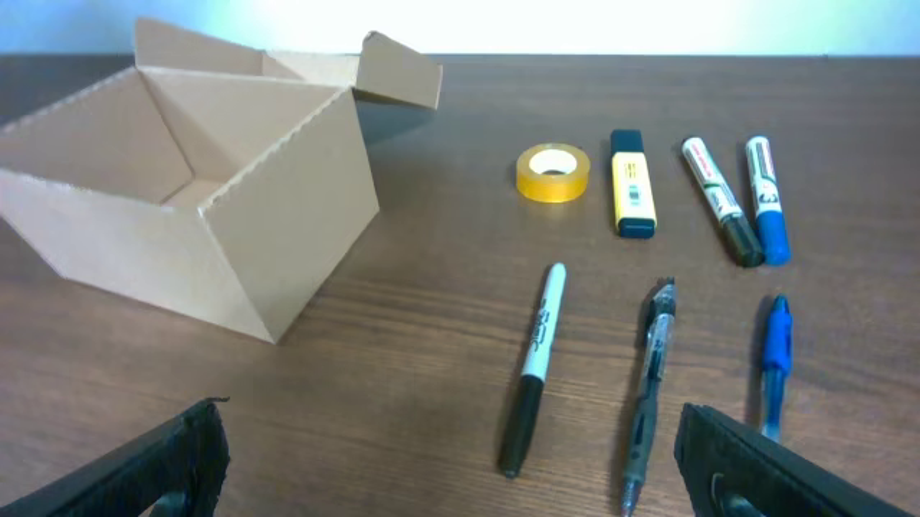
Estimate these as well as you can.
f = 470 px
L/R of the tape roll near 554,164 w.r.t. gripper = Right
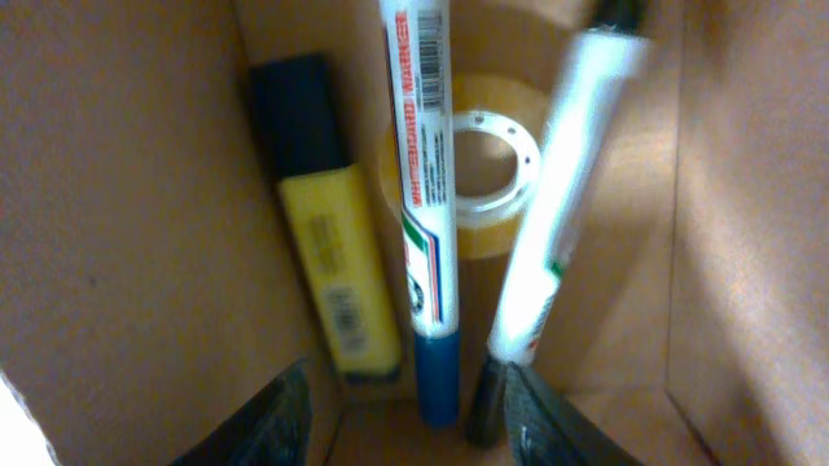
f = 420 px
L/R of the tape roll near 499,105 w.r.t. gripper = Right
